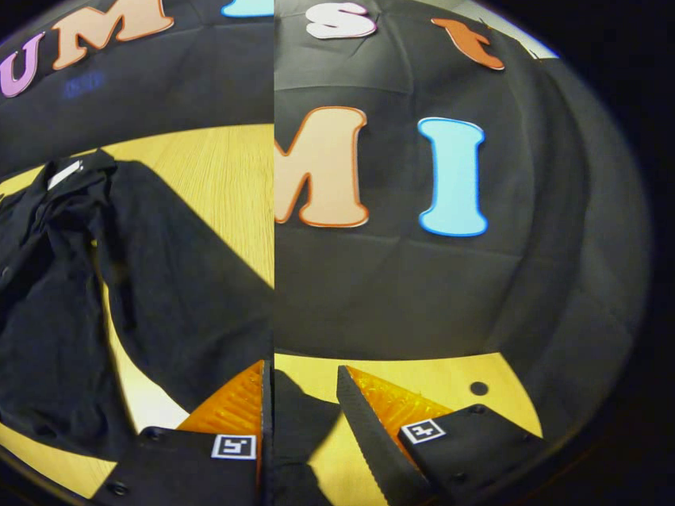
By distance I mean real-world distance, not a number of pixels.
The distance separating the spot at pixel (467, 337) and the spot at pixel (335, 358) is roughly 36.0 centimetres.
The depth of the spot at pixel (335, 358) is 62.3 centimetres.
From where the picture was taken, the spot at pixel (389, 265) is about 58.3 centimetres away.
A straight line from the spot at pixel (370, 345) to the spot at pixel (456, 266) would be 29.8 centimetres long.
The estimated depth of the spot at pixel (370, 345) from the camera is 61.2 centimetres.
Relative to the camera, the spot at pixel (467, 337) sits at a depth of 60.2 centimetres.
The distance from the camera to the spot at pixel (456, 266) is 57.0 centimetres.
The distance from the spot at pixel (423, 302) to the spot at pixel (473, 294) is 13.8 centimetres.
